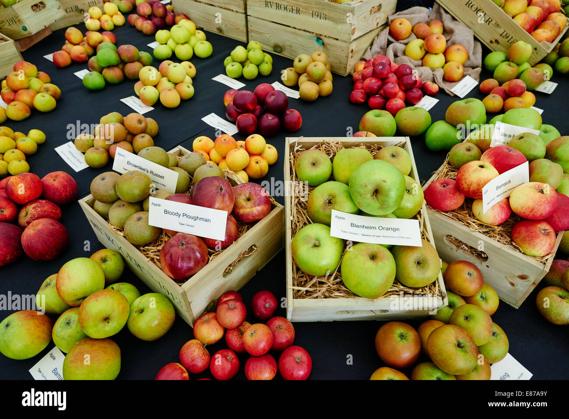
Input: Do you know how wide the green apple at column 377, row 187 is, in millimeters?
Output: 78 millimeters
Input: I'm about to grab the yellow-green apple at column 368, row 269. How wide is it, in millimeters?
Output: 79 millimeters
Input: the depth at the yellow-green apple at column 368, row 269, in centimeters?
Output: 50.2 centimeters
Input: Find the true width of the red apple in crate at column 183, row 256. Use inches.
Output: 2.8 inches
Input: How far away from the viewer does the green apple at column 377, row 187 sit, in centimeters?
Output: 50.9 centimeters
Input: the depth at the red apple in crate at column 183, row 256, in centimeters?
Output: 52.5 centimeters
